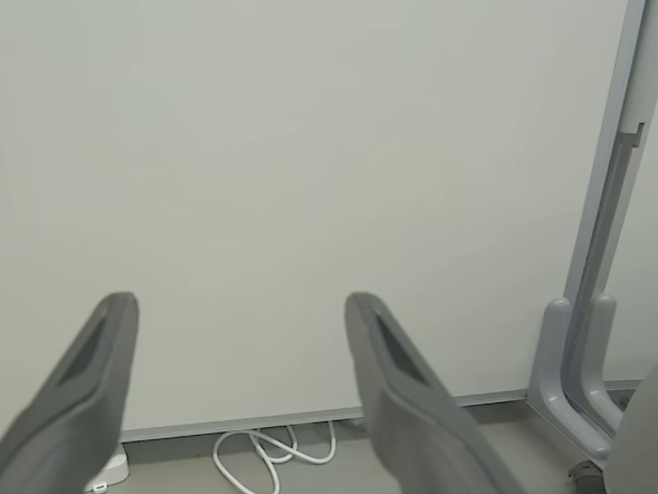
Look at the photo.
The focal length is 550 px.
* **pixel (x=350, y=120) observed depth:** 0.699 m
* **foreground pick, pixel (x=572, y=0) vs pixel (x=384, y=366):** Pixel (x=384, y=366)
* **pixel (x=570, y=76) camera range:** 0.761 m
* **camera range to pixel (x=333, y=209):** 0.734 m
